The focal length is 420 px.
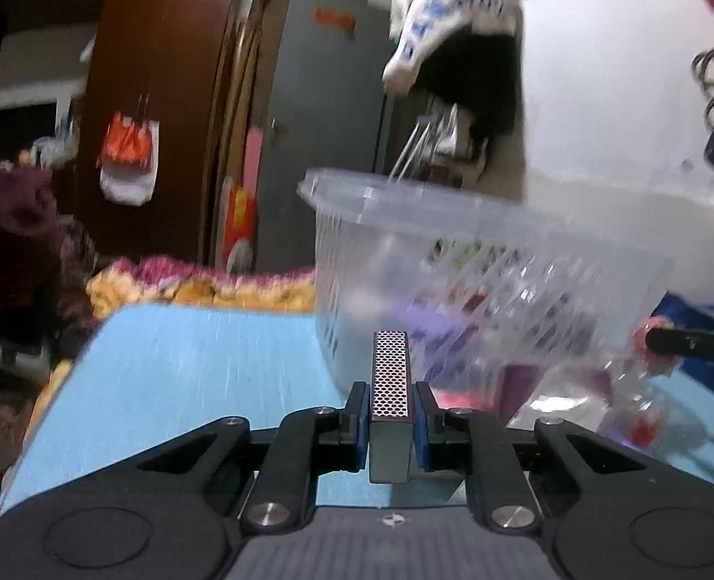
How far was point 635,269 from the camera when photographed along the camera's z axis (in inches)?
9.70

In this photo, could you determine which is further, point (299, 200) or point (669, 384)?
point (299, 200)

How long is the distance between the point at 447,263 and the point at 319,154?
2.506 metres

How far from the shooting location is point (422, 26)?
103.5 centimetres

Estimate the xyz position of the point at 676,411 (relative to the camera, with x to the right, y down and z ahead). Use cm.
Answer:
(28.0, 10.8, 27.4)

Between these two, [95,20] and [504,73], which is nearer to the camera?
[504,73]

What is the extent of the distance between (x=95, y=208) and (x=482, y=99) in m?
2.027

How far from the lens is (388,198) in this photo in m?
0.195

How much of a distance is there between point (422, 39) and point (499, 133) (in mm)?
451

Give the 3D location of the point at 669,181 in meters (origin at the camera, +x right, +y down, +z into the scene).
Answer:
(0.692, -0.251, 0.711)

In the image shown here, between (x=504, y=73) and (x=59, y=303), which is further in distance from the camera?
(x=504, y=73)

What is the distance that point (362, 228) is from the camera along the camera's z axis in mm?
210

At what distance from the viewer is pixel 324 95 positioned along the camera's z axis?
2.423 m

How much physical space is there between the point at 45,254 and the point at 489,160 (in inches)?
55.16

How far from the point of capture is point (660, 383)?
332 millimetres

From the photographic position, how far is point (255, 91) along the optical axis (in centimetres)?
241.6

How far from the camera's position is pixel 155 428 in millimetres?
193
